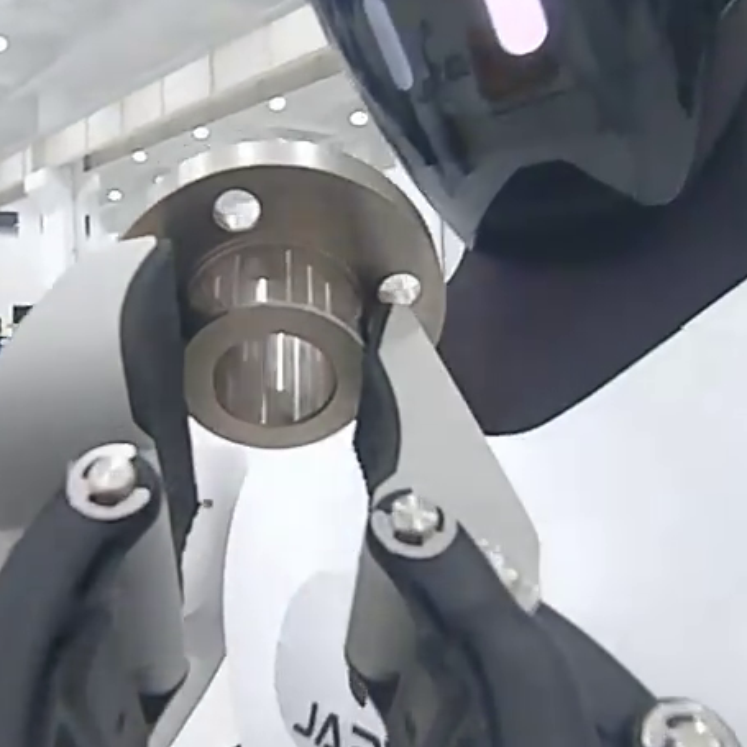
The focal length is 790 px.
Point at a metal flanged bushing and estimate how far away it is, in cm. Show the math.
Location: (293, 240)
Opposite edges: (183, 325), (428, 236)
Apparent span = √((428 - 183)² + (325 - 236)²) = 261 px
Real span ≈ 4.3 cm
Depth = focal length · real span / apparent span = 790 · 4.3 / 261 = 13.0 cm
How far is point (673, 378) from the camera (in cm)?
24.5
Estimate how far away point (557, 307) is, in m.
0.29
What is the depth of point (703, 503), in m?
0.22
